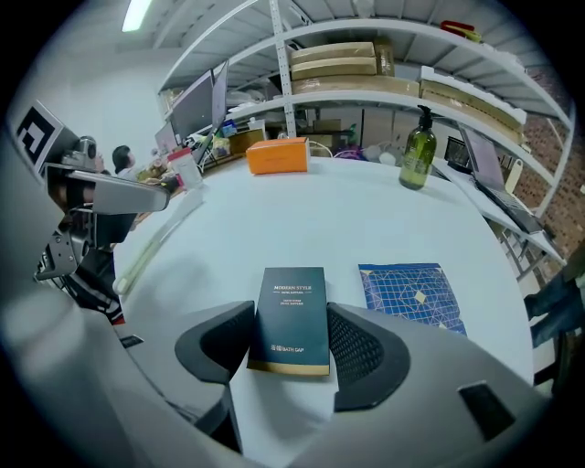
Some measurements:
[request] Is the spot at pixel (354, 211) nearer to the camera than the spot at pixel (333, 140), or the other way round?
A: the spot at pixel (354, 211)
B: the spot at pixel (333, 140)
[reply] A
[request] For this photo, is the spot at pixel (352, 285) or the spot at pixel (189, 255) closer to the camera?
A: the spot at pixel (352, 285)
B: the spot at pixel (189, 255)
[reply] A
[request] Please give distance of the spot at pixel (333, 140) from the spot at pixel (256, 267).
A: 99.8 centimetres
B: 55.2 centimetres
C: 180.6 centimetres
[reply] A
[request] What depth would a depth sensor at the camera report for the spot at pixel (377, 199)?
A: 20.7 centimetres
B: 11.4 centimetres
[reply] A
